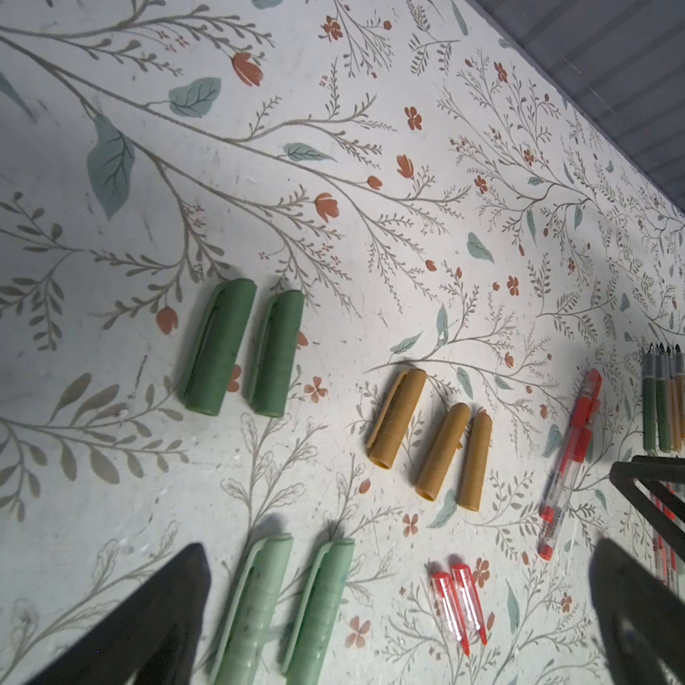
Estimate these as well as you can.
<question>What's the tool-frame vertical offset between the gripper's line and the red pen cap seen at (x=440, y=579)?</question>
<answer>4.9 inches down</answer>
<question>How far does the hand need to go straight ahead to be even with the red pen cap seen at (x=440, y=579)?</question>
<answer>3.0 inches</answer>
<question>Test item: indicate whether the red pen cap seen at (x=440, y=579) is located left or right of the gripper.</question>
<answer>right</answer>
